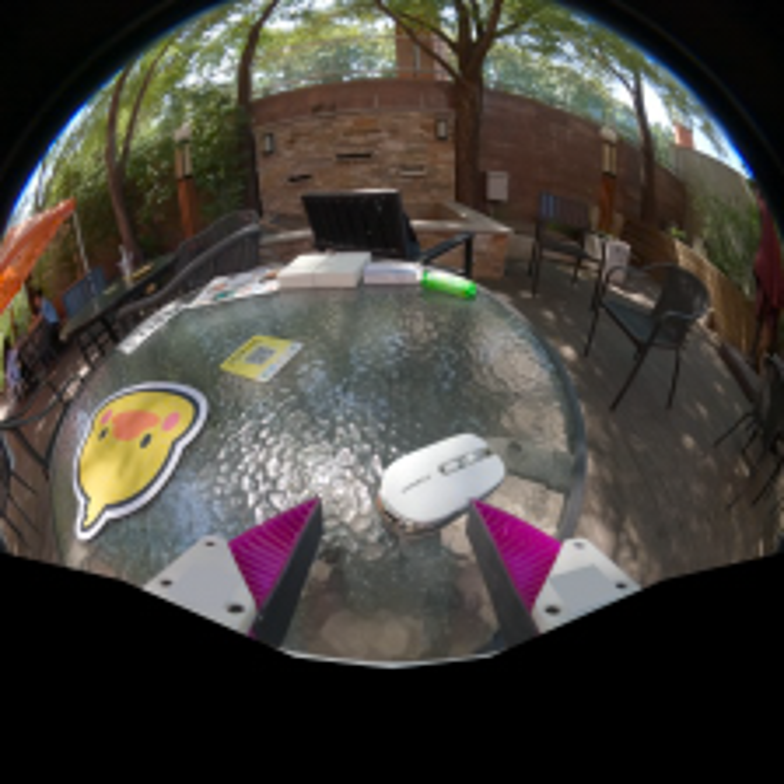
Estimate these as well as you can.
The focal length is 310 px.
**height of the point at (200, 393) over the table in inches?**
0.0

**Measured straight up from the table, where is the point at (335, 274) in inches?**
0.8

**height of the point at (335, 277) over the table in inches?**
0.6

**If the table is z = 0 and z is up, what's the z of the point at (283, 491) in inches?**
0.0

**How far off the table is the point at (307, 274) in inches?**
0.9

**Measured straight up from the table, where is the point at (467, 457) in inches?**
0.7

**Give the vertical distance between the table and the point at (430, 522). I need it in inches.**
0.7

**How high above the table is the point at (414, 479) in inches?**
0.8

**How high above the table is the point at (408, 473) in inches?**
0.8

